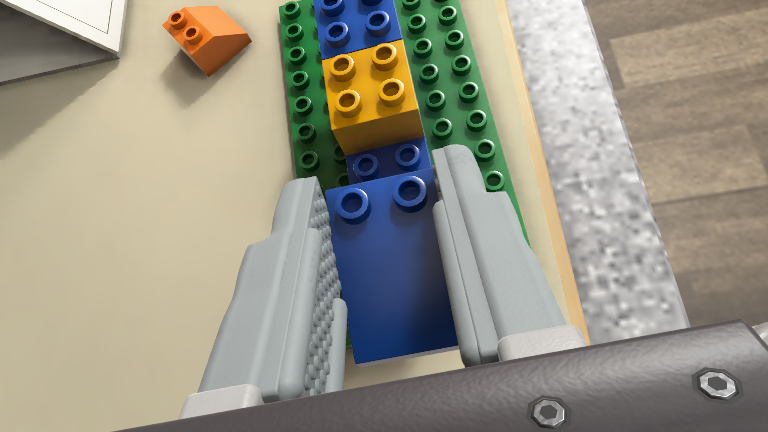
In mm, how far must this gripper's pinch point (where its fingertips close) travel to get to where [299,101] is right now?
132

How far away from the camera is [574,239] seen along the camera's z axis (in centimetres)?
23.5

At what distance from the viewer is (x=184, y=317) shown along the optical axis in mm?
244

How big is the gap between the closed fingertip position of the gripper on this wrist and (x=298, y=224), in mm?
34

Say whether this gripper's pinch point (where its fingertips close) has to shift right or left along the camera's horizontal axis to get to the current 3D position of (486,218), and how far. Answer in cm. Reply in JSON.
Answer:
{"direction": "right", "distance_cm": 2.1}

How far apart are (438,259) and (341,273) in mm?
27

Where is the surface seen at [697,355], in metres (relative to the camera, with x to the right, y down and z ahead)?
(0.035, 0.016, 0.060)

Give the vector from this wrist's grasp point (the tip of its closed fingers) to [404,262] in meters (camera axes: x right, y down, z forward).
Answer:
(0.005, 0.016, -0.009)

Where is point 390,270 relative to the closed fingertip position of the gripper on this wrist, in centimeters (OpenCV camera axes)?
(0.2, 1.8, -0.9)

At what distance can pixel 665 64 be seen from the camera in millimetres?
1268

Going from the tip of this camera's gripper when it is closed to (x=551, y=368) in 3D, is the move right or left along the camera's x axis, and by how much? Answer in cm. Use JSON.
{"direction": "right", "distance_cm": 2.0}

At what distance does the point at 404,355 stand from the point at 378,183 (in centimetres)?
4.8

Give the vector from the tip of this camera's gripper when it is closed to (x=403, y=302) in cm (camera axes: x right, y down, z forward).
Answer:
(0.5, 2.7, -1.0)

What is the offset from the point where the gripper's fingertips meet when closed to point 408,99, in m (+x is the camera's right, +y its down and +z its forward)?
(0.008, -0.038, 0.035)

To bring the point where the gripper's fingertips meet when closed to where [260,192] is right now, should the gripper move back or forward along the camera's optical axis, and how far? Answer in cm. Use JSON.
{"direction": "forward", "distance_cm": 10.8}

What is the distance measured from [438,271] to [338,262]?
0.090ft

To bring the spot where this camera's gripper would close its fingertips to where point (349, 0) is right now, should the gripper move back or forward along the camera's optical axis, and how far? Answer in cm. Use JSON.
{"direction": "forward", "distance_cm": 5.8}

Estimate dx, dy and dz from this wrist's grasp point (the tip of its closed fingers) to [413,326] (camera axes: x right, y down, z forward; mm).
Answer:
(8, 33, -10)

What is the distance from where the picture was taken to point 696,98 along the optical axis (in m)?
1.220

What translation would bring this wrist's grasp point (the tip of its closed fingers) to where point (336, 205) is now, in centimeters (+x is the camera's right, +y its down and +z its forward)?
(-1.3, 0.0, -0.8)
